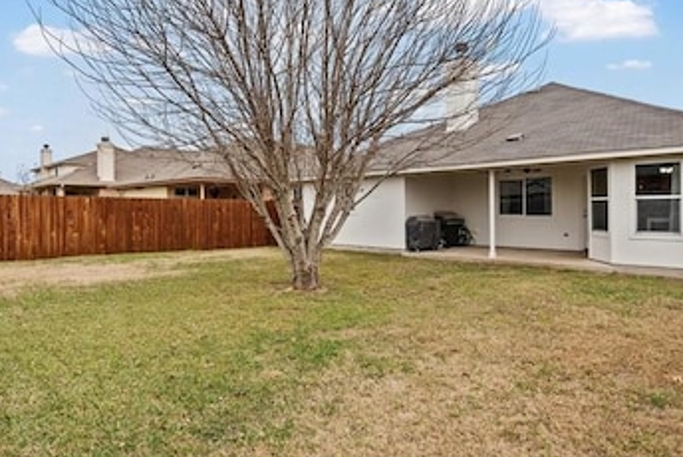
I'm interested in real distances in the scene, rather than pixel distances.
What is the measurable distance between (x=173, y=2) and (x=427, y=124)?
4.71m

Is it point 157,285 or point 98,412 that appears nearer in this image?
point 98,412

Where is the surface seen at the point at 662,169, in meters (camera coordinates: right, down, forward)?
(6.36, -1.16, 11.51)

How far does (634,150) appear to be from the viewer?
11491 millimetres

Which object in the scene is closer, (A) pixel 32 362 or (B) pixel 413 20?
(A) pixel 32 362

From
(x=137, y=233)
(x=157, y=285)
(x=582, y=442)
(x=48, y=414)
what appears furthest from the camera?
(x=137, y=233)

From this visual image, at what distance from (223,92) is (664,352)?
24.3ft

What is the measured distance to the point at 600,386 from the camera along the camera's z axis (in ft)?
16.3

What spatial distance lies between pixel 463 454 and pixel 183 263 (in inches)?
512

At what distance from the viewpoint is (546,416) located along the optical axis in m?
4.34

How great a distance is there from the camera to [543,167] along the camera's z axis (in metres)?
15.3

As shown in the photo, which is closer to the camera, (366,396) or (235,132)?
(366,396)

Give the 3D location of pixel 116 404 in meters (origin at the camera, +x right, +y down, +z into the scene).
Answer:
(-1.71, 1.34, 4.82)

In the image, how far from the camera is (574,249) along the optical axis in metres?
15.2

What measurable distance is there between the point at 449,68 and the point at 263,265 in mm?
7119

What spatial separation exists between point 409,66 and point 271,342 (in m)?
5.27

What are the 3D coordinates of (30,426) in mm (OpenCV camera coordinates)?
(-2148, 1369, 4434)

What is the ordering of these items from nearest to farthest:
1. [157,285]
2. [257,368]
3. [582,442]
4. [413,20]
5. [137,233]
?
[582,442], [257,368], [413,20], [157,285], [137,233]

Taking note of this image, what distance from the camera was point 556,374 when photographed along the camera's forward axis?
5327 mm

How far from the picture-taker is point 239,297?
9.87 m

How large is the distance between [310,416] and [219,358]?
186 cm

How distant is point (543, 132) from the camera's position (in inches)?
577

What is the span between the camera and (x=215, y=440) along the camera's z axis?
4111mm
